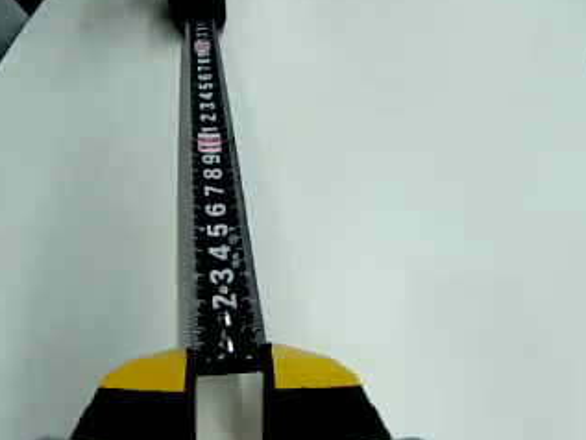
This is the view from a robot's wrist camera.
Q: What distance separates pixel (x=548, y=318) from the camera?
A: 152 mm
Q: Compare pixel (x=379, y=193) with pixel (x=389, y=317): which one is closer to the camera?
A: pixel (x=389, y=317)
Q: How far away does pixel (x=402, y=113) sit from the point where this was shot?
A: 224 mm
Q: What's the distance to pixel (x=503, y=233) from the camera position?
A: 178 mm
Q: What distance is pixel (x=152, y=134) from the camera at?
A: 212 mm
Q: Guess how far pixel (x=244, y=165) is from the lens.
A: 200 mm
